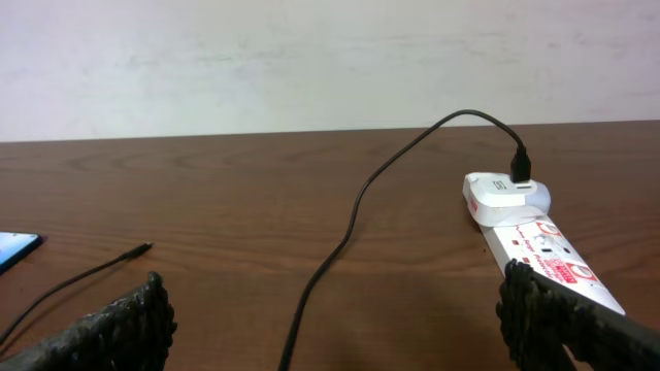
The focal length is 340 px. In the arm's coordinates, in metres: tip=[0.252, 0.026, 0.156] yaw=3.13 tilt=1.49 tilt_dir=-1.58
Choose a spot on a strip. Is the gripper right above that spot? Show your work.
Strip: at (546, 253)
Going straight down, the gripper lands: below the image
Error right in the image ≈ 0.179 m
Error up in the image ≈ 0.156 m
Image right, in the arm's axes = (cos(yaw), sin(yaw)) = (cos(3.13), sin(3.13)) = (-1.000, 0.012)
Image up, in the arm's axes = (-sin(yaw), cos(yaw)) = (-0.012, -1.000)
Move = error right × image right + error up × image up = 0.179 × (-1.000, 0.012) + 0.156 × (-0.012, -1.000) = (-0.181, -0.154) m
New position = tip + move = (0.252, 0.026) + (-0.181, -0.154) = (0.071, -0.128) m
Length of the move = √((-0.181)² + (-0.154)²) = 0.238 m
Lined up (within 0.02 m)? 0.238 ≥ 0.02, so no
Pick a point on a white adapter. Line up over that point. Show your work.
White adapter: at (506, 194)
Going straight down, the gripper lands: below the image
Error right in the image ≈ 0.162 m
Error up in the image ≈ 0.204 m
Image right, in the arm's axes = (cos(yaw), sin(yaw)) = (cos(3.13), sin(3.13)) = (-1.000, 0.012)
Image up, in the arm's axes = (-sin(yaw), cos(yaw)) = (-0.012, -1.000)
Move = error right × image right + error up × image up = 0.162 × (-1.000, 0.012) + 0.204 × (-0.012, -1.000) = (-0.164, -0.202) m
New position = tip + move = (0.252, 0.026) + (-0.164, -0.202) = (0.088, -0.176) m
Length of the move = √((-0.164)² + (-0.202)²) = 0.260 m
Lined up already (within 0.02 m)? 0.260 ≥ 0.02, so no
